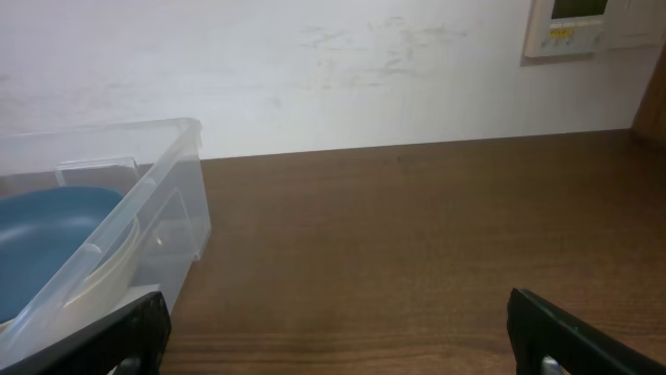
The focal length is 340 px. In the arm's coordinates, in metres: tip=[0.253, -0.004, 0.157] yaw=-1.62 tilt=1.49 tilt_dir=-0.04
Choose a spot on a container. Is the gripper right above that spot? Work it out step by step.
Container: pixel (135, 159)
Where the gripper would land: below the picture
Gap right in the picture ≈ -0.239 m
Gap up in the picture ≈ 0.294 m
Picture right, in the arm's axes = (cos(yaw), sin(yaw)) = (cos(-1.62), sin(-1.62)) = (-0.049, -0.999)
Picture up, in the arm's axes = (-sin(yaw), cos(yaw)) = (0.999, -0.049)
Move = gap right × picture right + gap up × picture up = -0.239 × (-0.049, -0.999) + 0.294 × (0.999, -0.049) = (0.305, 0.224) m
New position = tip + move = (0.253, -0.004) + (0.305, 0.224) = (0.558, 0.220) m
Length of the move = √(0.305² + 0.224²) = 0.378 m
Lined up (within 0.02 m)? 0.378 ≥ 0.02, so no
